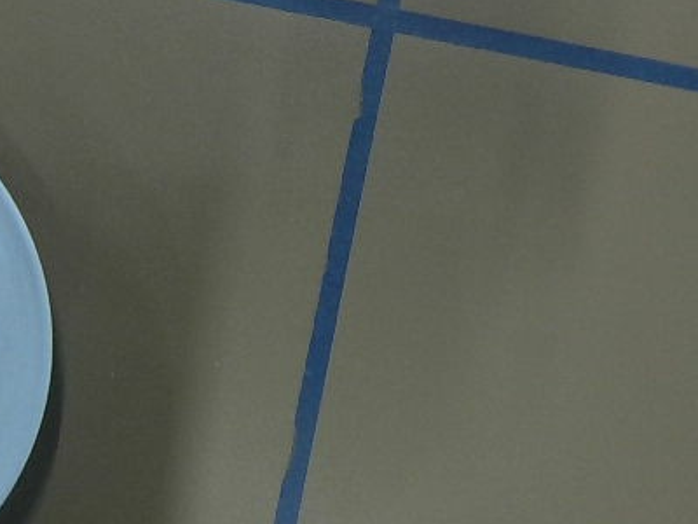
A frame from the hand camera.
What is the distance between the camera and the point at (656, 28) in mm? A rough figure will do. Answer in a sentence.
It's 367 mm away.
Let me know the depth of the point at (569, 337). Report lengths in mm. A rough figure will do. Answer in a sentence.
That's 361 mm.
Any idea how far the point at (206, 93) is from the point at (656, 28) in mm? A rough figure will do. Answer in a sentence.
The distance is about 200 mm.
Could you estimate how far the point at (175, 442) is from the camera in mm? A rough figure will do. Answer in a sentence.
Its depth is about 350 mm.
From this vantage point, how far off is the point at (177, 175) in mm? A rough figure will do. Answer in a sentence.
The camera is 353 mm from the point at (177, 175).
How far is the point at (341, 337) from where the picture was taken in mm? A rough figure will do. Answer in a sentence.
I'd estimate 355 mm.
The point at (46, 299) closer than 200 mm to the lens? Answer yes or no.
no
